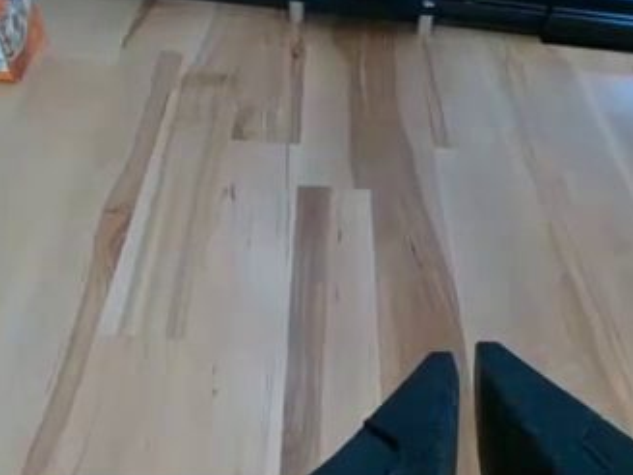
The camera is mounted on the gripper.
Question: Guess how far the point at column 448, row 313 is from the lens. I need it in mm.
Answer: 323 millimetres

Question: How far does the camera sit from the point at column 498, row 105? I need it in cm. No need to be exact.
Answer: 46 centimetres

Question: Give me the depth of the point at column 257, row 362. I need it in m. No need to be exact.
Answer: 0.30 metres

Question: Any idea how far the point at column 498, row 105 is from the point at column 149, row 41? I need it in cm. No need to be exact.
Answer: 27 centimetres

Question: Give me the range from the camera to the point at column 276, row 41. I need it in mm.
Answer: 502 millimetres

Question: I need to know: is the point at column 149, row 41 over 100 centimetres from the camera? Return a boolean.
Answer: false

